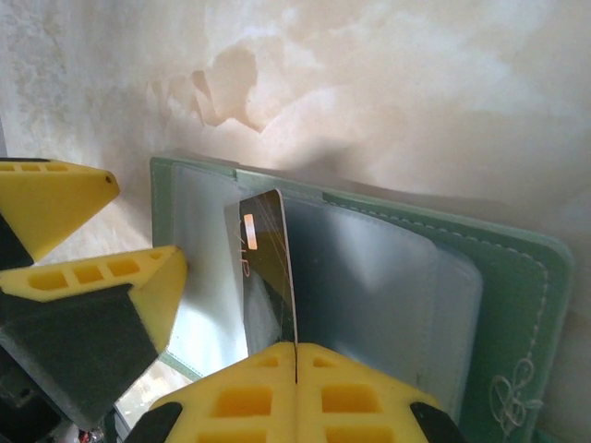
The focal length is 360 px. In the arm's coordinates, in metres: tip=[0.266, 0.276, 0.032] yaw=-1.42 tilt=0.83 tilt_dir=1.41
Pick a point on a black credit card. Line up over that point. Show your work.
Black credit card: pixel (268, 268)
Spot straight below the gripper: (338, 339)
Offset right in the picture ≈ -0.019 m
Offset up in the picture ≈ 0.019 m
Picture right, in the arm's axes = (cos(yaw), sin(yaw)) = (cos(-1.42), sin(-1.42)) = (0.150, -0.989)
Picture up, in the arm's axes = (-sin(yaw), cos(yaw)) = (0.989, 0.150)
Move = offset right × picture right + offset up × picture up = -0.019 × (0.150, -0.989) + 0.019 × (0.989, 0.150) = (0.016, 0.022) m
Goal = tip + move = (0.266, 0.276) + (0.016, 0.022) = (0.282, 0.298) m
Length of the move = √(0.016² + 0.022²) = 0.027 m
Lined up before moving (within 0.02 m)? 0.027 ≥ 0.02, so no
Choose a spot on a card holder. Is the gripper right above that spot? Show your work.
Card holder: pixel (499, 305)
Spot straight below the gripper: (338, 339)
Offset right in the picture ≈ 0.039 m
Offset up in the picture ≈ 0.022 m
Picture right, in the arm's axes = (cos(yaw), sin(yaw)) = (cos(-1.42), sin(-1.42)) = (0.150, -0.989)
Picture up, in the arm's axes = (-sin(yaw), cos(yaw)) = (0.989, 0.150)
Move = offset right × picture right + offset up × picture up = 0.039 × (0.150, -0.989) + 0.022 × (0.989, 0.150) = (0.028, -0.035) m
Goal = tip + move = (0.266, 0.276) + (0.028, -0.035) = (0.294, 0.241) m
Length of the move = √(0.028² + (-0.035)²) = 0.045 m
Lined up (within 0.02 m)? 0.045 ≥ 0.02, so no
